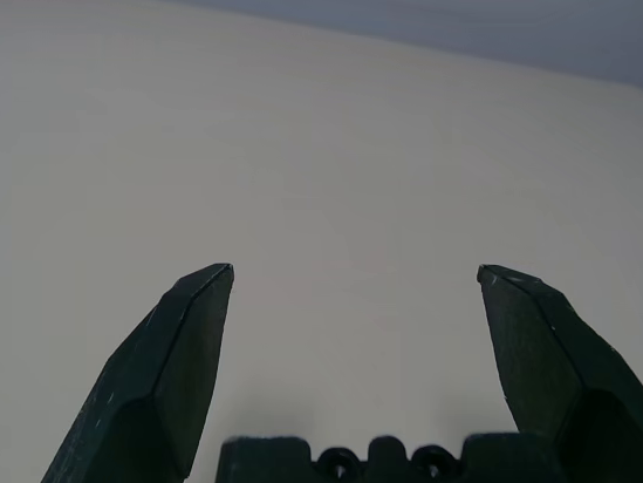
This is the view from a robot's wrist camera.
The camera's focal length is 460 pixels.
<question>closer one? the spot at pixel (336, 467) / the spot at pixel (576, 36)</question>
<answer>the spot at pixel (336, 467)</answer>
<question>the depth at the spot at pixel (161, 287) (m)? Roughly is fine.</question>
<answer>0.20 meters</answer>
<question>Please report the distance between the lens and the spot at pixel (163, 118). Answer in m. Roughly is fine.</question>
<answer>0.38 meters</answer>
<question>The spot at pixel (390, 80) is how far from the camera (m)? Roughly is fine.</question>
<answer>0.60 meters</answer>
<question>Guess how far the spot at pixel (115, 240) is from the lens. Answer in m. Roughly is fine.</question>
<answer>0.23 meters</answer>
